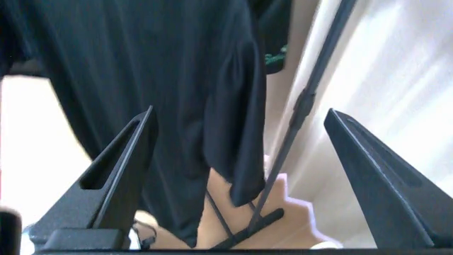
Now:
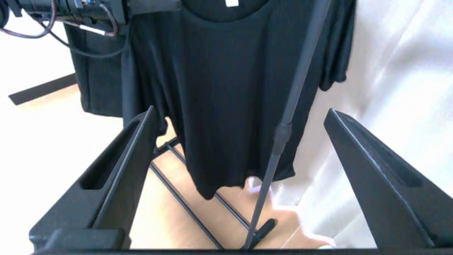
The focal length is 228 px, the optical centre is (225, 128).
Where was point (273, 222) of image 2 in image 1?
[282, 212]
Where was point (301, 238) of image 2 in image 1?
[308, 233]
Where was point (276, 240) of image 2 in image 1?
[281, 229]
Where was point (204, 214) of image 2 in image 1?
[215, 189]
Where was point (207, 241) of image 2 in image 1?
[213, 214]
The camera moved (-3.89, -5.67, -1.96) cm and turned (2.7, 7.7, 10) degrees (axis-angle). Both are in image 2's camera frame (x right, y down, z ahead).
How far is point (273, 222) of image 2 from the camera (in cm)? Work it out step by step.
Same point in image 1: (282, 212)
Lens distortion: small
Without the rotation = (282, 212) rotated by (-2.7, -7.7, -10) degrees = (266, 213)
Shift in y = 213 - 222 = -9 px, too small to triangulate
Estimated depth: about 112.7 cm
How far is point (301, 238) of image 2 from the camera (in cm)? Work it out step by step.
Same point in image 1: (308, 233)
Lens distortion: small
Without the rotation = (308, 233) rotated by (-2.7, -7.7, -10) degrees = (293, 228)
Shift in y = 228 - 238 = -10 px
Pixels from centre = 228 - 128 = 100 px
Depth = (focal length * move down - pixels from centre * move ahead) / shift = (228 * (-5.67) - 100 * (-1.96)) / (-10) = (-1292.76 - (-196)) / (-10) = -1096.76 / (-10) = 109.7 cm
